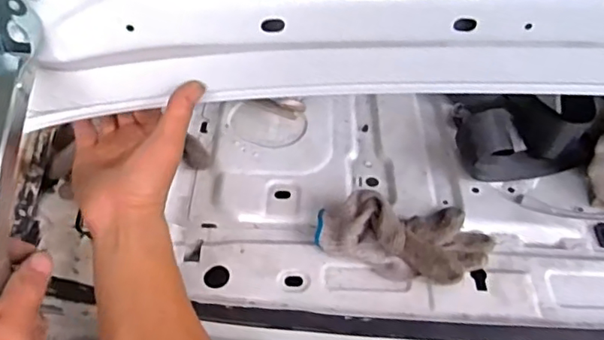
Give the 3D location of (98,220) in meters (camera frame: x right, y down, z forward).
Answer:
(-0.162, 0.040, 0.431)

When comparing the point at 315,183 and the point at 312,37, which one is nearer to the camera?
the point at 312,37

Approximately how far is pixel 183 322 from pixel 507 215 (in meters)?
0.355

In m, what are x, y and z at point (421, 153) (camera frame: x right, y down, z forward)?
(0.136, -0.019, 0.616)

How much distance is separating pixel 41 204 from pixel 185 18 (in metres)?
0.281

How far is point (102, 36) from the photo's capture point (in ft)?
1.258

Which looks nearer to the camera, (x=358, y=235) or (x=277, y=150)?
(x=358, y=235)

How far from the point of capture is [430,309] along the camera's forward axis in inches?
19.29

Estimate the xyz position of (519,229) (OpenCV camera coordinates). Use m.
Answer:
(0.225, 0.061, 0.560)

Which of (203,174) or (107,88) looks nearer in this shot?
(107,88)

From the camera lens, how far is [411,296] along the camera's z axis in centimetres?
49.6

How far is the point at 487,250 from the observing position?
0.535 m

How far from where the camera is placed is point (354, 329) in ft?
1.525

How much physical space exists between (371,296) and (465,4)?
0.264 m

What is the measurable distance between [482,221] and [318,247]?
18.1 cm

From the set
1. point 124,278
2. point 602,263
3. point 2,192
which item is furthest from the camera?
point 602,263

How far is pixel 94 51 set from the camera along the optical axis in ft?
1.285

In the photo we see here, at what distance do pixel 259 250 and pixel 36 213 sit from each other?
22.6 cm

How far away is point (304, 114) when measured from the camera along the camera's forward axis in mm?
647

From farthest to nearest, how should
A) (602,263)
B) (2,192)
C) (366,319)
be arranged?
(602,263) → (366,319) → (2,192)

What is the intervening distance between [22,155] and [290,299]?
0.307 metres

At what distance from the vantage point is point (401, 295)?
0.497m

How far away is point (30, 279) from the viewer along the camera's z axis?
372 mm
